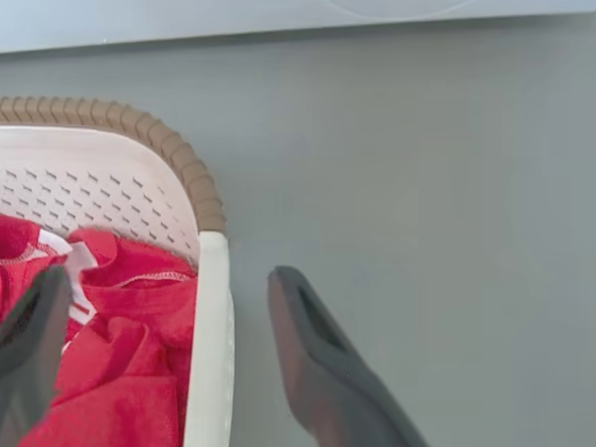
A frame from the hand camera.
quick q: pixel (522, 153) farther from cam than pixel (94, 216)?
Yes.

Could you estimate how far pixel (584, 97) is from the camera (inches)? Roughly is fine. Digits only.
14

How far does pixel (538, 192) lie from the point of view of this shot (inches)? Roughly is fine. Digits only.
13

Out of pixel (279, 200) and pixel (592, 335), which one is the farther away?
pixel (279, 200)

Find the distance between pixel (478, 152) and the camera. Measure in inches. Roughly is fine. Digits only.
14

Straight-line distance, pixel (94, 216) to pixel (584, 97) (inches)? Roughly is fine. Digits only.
12

